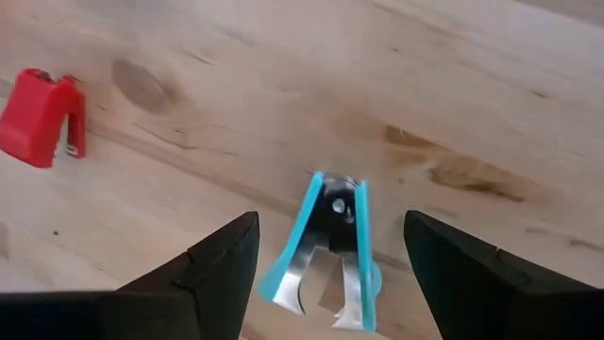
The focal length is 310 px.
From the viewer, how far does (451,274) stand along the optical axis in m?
0.08

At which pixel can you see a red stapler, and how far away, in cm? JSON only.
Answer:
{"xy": [41, 115], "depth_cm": 12.4}

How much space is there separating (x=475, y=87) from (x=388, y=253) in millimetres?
70

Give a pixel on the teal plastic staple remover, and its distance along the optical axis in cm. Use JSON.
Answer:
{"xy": [332, 223], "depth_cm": 11.9}

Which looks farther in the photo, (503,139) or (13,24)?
(13,24)

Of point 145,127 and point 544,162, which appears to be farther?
point 145,127

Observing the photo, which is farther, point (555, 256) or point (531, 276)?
point (555, 256)

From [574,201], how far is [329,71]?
92mm

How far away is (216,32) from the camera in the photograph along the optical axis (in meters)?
0.11

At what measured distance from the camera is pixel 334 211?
0.12 meters

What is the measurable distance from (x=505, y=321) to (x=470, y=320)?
12 millimetres

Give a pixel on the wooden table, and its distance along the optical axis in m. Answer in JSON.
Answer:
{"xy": [452, 85], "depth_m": 0.097}

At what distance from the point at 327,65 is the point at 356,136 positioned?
27mm

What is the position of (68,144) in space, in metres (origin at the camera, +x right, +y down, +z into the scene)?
(-0.115, -0.012, 0.145)

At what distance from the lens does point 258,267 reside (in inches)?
5.82

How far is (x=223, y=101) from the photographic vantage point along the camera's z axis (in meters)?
0.12

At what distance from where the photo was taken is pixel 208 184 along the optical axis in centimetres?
13.9

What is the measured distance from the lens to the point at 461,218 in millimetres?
112

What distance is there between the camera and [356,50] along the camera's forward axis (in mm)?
101

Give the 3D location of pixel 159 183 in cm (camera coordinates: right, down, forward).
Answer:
(-7.1, 0.7, 14.7)
